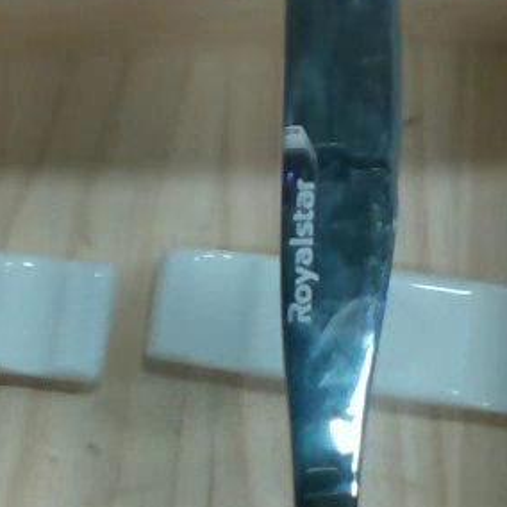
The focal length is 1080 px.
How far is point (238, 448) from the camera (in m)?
0.308
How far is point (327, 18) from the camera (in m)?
0.170
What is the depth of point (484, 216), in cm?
30.2
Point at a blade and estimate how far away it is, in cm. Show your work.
Pixel: (341, 74)
Endpoints: (283, 308), (383, 311)
Span in the image = √((383 − 283)² + (311 − 308)²) = 100 px
Real span ≈ 1.6 cm
Depth = focal length × real span / span in the image = 1080 × 1.6 / 100 = 17.3 cm
